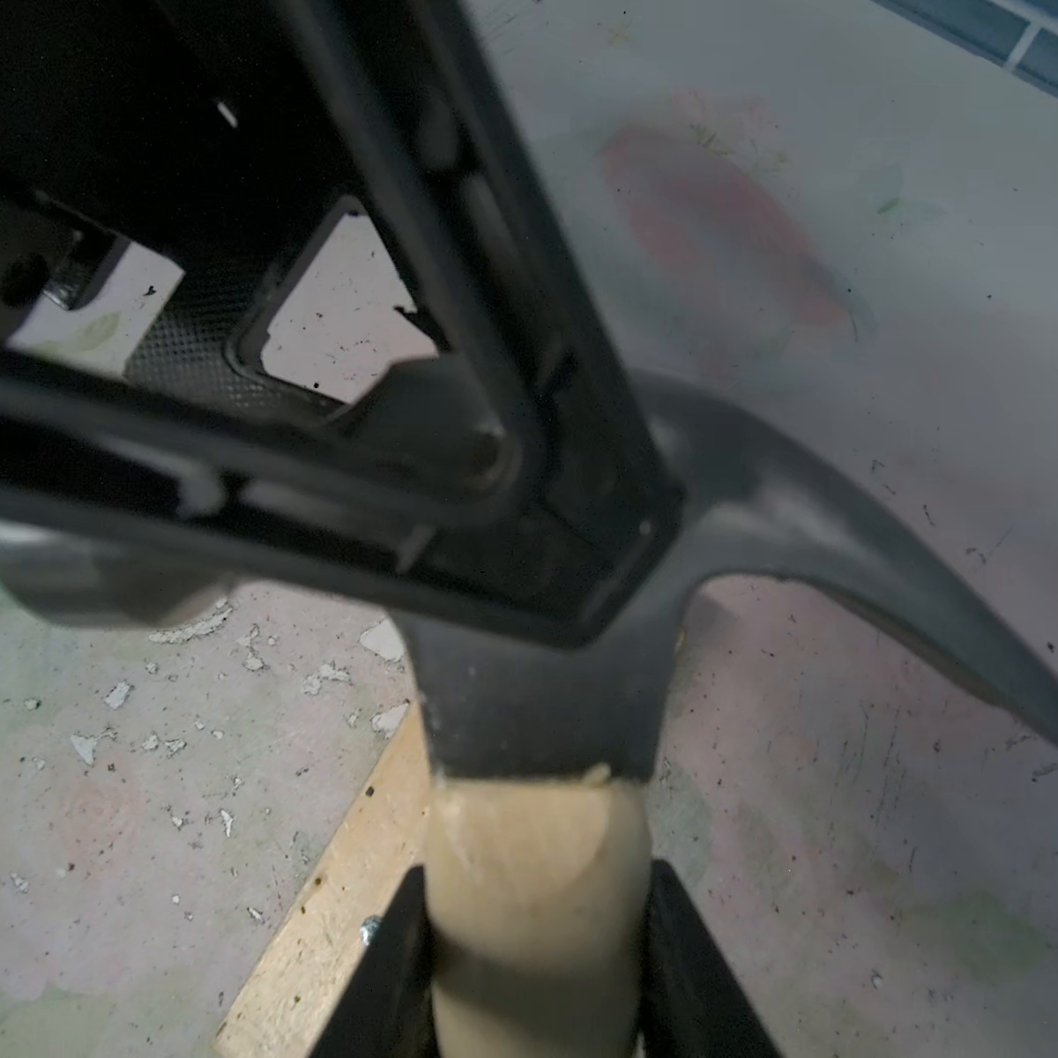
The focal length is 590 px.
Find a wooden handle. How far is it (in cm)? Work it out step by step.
Position in the image: (536, 853)
Opposite edges: (429, 916), (643, 916)
Apparent size = 643 - 429 = 214 px
True size ~ 2.8 cm
Depth = focal length * true size / apparent size = 590 * 2.8 / 214 = 7.7 cm
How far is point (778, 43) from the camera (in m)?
0.364
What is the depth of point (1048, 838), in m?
0.236
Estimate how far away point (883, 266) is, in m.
0.315
